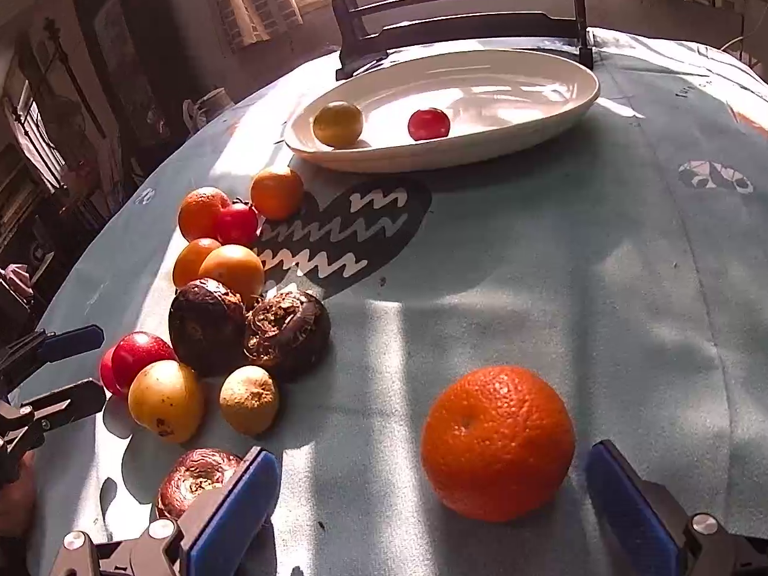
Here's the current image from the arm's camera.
Between the tangerine @ [497, 435] and the white oval dish @ [504, 100], what's closest to the camera?

the tangerine

How wide do my fingers need to spread to hold the tangerine @ [497, 435]? No need to be exact. Spell it out.

forty-two millimetres

